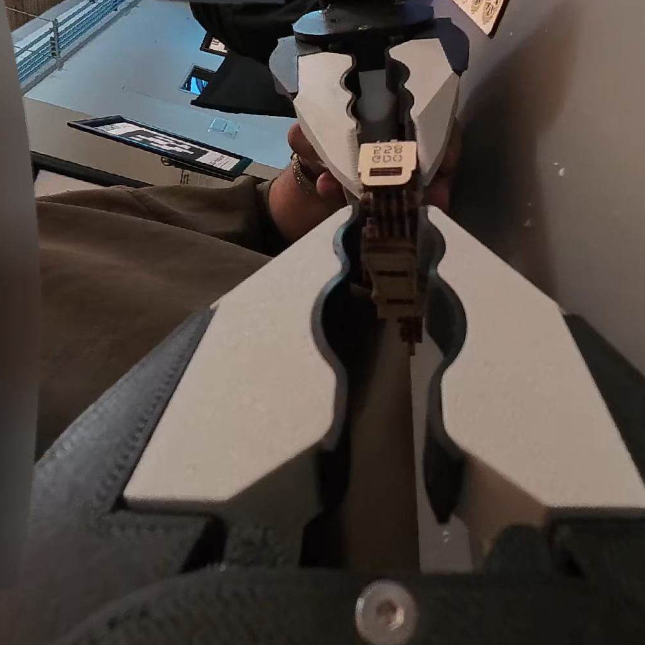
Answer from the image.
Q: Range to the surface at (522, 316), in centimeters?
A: 8.9 cm
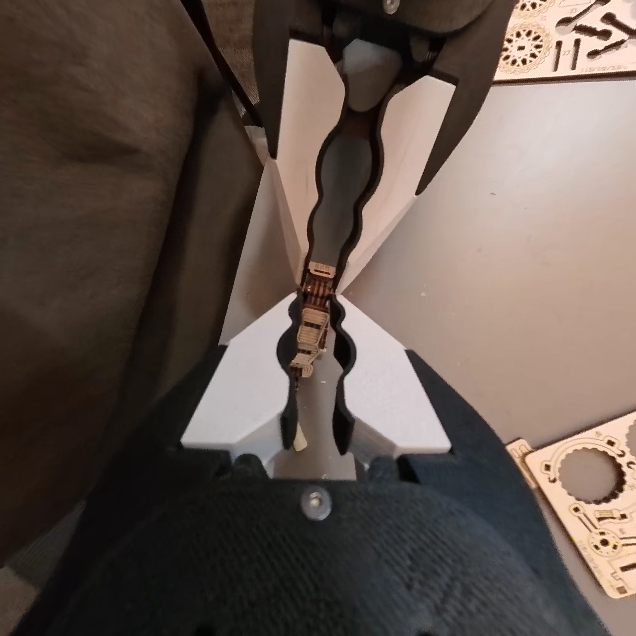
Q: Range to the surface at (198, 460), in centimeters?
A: 6.0 cm
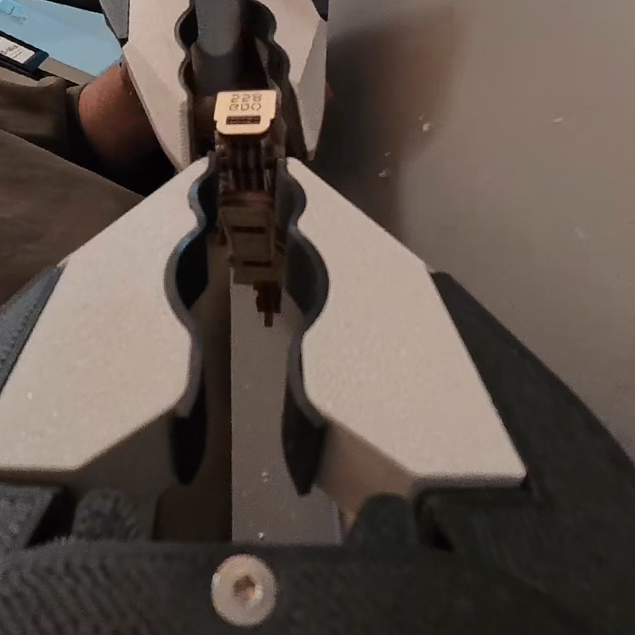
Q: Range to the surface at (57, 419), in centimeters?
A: 6.9 cm
